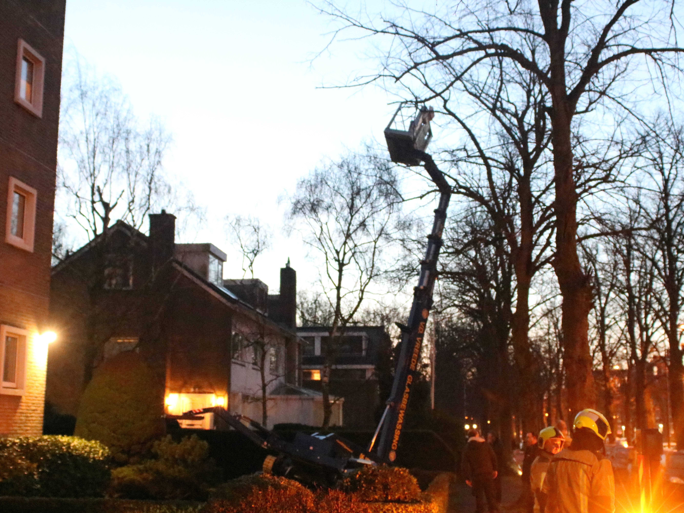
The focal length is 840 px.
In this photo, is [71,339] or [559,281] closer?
[559,281]

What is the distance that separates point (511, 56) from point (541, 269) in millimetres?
12385

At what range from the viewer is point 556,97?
13.1 meters

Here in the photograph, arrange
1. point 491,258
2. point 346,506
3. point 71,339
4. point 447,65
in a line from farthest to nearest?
point 71,339 → point 491,258 → point 447,65 → point 346,506

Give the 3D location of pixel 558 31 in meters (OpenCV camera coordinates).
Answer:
(3.41, -3.53, 13.25)

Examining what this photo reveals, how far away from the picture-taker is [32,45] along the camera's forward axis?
61.7 ft

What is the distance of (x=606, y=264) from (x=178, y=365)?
25.8m

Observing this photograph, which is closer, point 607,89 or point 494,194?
point 607,89

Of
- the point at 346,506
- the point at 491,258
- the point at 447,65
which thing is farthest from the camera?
the point at 491,258

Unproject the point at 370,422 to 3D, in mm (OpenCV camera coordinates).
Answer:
(2062, 11952, 60809)

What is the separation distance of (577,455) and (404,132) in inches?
422

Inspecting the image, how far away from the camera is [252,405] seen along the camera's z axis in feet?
136

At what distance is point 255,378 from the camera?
41.9m

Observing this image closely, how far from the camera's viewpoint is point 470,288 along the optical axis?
1181 inches

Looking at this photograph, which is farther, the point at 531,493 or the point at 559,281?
the point at 531,493

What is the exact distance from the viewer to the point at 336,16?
39.3 ft

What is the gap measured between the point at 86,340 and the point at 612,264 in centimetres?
2038

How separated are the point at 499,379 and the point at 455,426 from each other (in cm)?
358

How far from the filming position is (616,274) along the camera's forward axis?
2208 centimetres

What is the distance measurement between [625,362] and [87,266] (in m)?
41.9

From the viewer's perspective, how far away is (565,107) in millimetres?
13282

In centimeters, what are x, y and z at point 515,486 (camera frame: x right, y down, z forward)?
(604, 799, 2930)

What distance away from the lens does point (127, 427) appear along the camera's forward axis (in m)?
19.1
